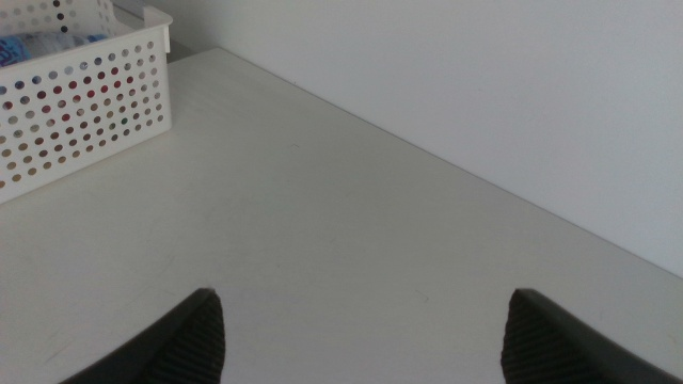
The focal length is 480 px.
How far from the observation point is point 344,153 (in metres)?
0.63

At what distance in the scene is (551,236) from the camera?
53.6 cm

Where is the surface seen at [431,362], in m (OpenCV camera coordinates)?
(0.080, 0.138, 0.397)

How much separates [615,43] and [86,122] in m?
0.53

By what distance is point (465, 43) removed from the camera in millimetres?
534

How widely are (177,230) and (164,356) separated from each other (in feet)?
1.39

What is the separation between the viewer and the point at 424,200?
0.56 metres

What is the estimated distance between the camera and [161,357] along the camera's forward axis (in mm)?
85

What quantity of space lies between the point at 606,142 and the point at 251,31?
51.6 cm

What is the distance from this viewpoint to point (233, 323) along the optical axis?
408mm

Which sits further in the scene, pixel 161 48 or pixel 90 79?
pixel 161 48

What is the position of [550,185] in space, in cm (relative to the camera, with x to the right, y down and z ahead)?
(24.7, -1.1, 55.6)

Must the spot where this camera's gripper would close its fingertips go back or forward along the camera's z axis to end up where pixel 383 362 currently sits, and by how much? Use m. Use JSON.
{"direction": "forward", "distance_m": 0.274}

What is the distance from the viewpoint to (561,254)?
1.686 ft

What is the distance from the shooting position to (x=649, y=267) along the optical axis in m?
0.51

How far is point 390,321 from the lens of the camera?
0.42m

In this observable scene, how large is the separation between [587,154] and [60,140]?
55.1cm

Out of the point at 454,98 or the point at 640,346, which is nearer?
the point at 640,346

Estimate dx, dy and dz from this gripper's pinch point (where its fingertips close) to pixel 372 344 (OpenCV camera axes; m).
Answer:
(0.025, 0.094, 0.286)

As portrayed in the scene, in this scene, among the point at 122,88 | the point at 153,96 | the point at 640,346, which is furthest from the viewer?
the point at 153,96

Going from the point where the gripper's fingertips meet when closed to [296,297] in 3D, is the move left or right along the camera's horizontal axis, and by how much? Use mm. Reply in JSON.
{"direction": "left", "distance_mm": 42}

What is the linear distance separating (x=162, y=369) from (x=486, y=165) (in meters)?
0.56

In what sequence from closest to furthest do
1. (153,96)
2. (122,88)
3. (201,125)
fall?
1. (122,88)
2. (153,96)
3. (201,125)

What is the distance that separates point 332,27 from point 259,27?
0.15 m

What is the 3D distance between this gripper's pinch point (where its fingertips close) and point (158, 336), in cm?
5.0

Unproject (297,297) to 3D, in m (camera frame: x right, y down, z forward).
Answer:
(-0.034, 0.093, 0.437)

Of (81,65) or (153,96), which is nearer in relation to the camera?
(81,65)
